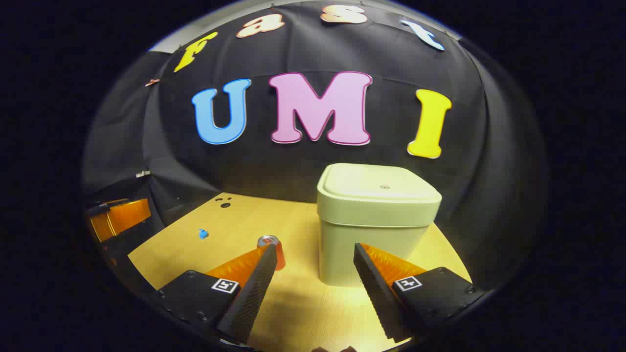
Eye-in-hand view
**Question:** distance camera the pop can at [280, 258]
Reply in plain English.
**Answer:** Looking through the camera, the pop can at [280, 258] is about 14 inches away.

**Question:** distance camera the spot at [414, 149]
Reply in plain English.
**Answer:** Looking through the camera, the spot at [414, 149] is about 19 inches away.

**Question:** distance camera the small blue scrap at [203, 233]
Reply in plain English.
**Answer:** Looking through the camera, the small blue scrap at [203, 233] is about 18 inches away.

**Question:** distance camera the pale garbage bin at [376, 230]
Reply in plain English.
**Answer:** Looking through the camera, the pale garbage bin at [376, 230] is about 7 inches away.

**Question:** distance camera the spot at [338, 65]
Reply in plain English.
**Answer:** Looking through the camera, the spot at [338, 65] is about 15 inches away.

